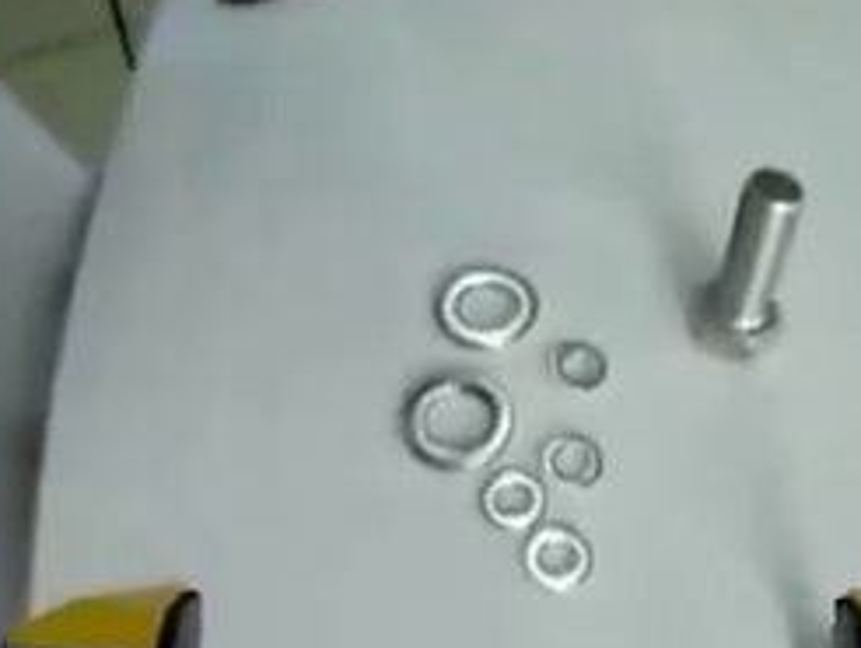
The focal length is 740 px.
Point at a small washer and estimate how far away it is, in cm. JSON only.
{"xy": [481, 334], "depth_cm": 25.6}
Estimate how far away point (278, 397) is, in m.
0.243
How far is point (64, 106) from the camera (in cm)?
178.3
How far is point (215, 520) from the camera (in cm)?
21.2
